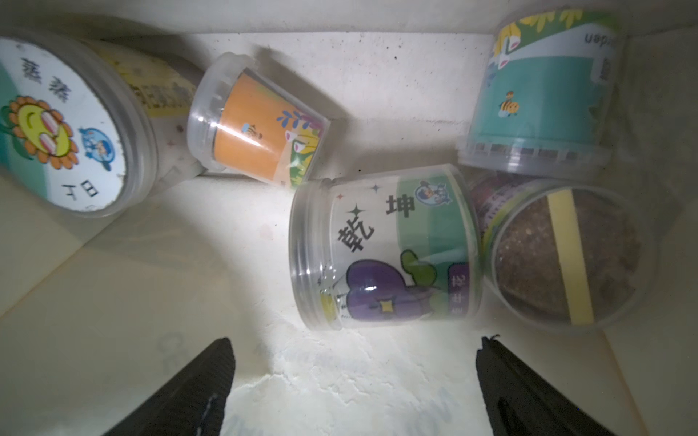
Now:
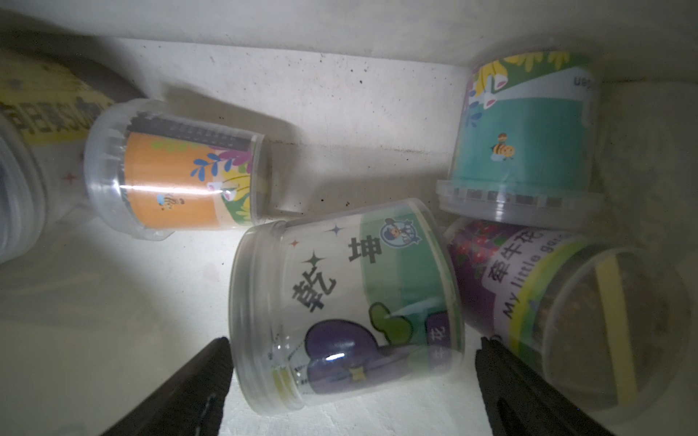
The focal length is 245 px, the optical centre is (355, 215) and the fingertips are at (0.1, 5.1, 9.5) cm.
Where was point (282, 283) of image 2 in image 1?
[329, 228]
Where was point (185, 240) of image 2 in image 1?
[246, 204]
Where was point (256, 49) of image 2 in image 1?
[305, 34]
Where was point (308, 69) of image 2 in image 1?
[349, 50]
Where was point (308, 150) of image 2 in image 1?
[347, 124]
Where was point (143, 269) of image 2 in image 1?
[213, 228]
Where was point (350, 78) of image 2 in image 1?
[386, 55]
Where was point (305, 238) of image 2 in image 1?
[349, 193]
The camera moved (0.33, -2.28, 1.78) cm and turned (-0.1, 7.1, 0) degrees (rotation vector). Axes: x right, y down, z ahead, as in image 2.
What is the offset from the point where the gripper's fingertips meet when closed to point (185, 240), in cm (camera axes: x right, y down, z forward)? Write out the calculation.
Same point in image 1: (246, 204)
Lens distortion: small
With the camera's turn undone = (246, 204) rotated by (0.1, -7.1, 0) degrees = (207, 203)
Shift in y = 203 - 240 = -37 px
Pixels from centre = 203 - 215 = -12 px
Depth = (focal length * move down - pixels from centre * move ahead) / shift = (245 * (-2.28) - (-12) * 1.78) / (-37) = (-558.6 - (-21.36)) / (-37) = -537.24 / (-37) = 14.5 cm
Right of the camera = (x - centre x) * depth / focal length = (185 - 355) * 14.5 / 245 = -10.1 cm
Down from the camera = (y - centre y) * depth / focal length = (240 - 215) * 14.5 / 245 = 1.5 cm
From the fingertips = (right, down, depth) - fingertips = (-10.1, 1.5, 14.5) - (0.1, 5.1, 9.5) = (-10.2, -3.6, 5.0) cm
Between the fingers? no
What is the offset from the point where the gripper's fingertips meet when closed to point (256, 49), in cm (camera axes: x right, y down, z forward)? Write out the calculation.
Same point in image 1: (305, 34)
Lens distortion: small, but non-square pixels can throw off triangulation
Depth by eye: about 12.4 cm
Right of the camera: about -5.0 cm
Down from the camera: about -7.9 cm
From the fingertips = (right, down, depth) - fingertips = (-5.0, -7.9, 12.4) - (0.1, 5.1, 9.5) = (-5.1, -13.0, 2.9) cm
Between the fingers? no
